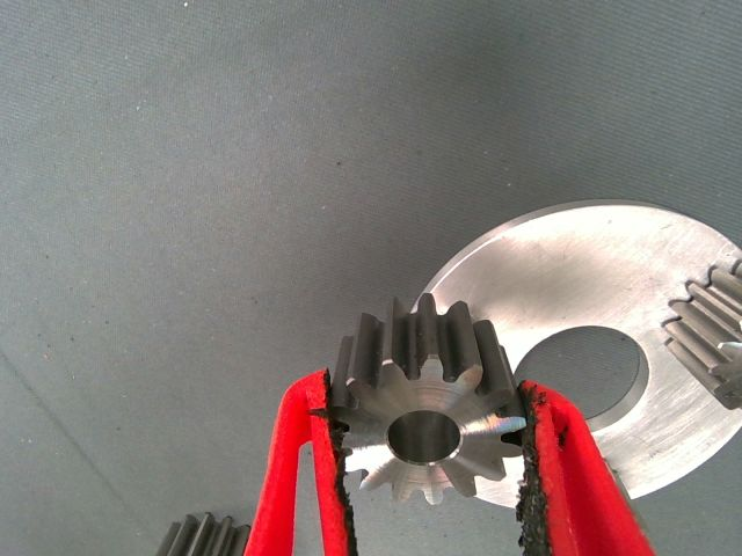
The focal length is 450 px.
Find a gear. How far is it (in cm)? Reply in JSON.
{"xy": [426, 400], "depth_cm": 8.6}
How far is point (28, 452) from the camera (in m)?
0.210
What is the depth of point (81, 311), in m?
0.177
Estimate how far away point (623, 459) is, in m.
0.192
